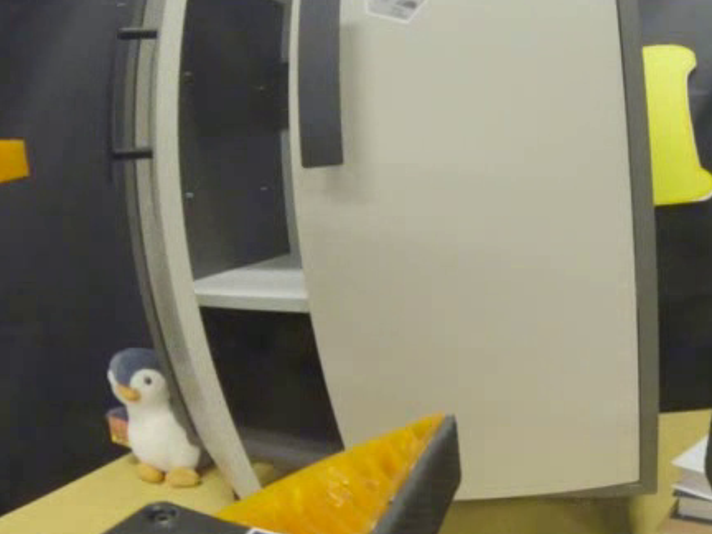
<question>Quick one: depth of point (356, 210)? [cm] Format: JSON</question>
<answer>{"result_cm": 38.0}</answer>
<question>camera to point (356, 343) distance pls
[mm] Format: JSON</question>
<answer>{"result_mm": 407}</answer>
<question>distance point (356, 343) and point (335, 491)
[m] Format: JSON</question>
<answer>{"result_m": 0.292}</answer>
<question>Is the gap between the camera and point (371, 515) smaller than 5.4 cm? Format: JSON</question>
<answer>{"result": false}</answer>
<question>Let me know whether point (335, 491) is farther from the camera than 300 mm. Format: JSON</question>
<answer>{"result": false}</answer>
